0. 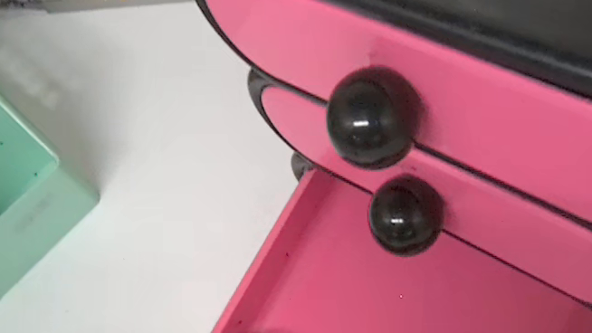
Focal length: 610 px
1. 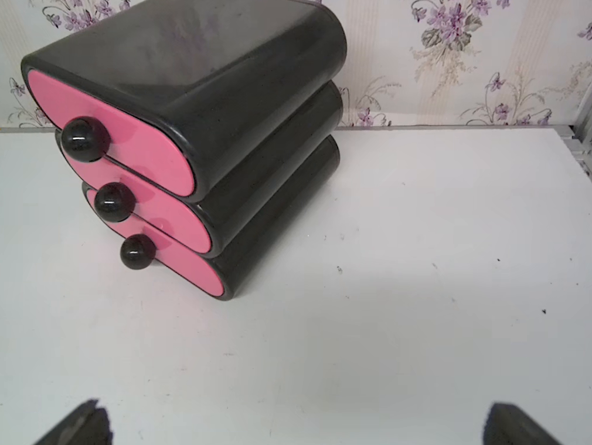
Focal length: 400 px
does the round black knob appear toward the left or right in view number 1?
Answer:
left
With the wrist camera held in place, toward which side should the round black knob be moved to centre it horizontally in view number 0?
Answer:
left
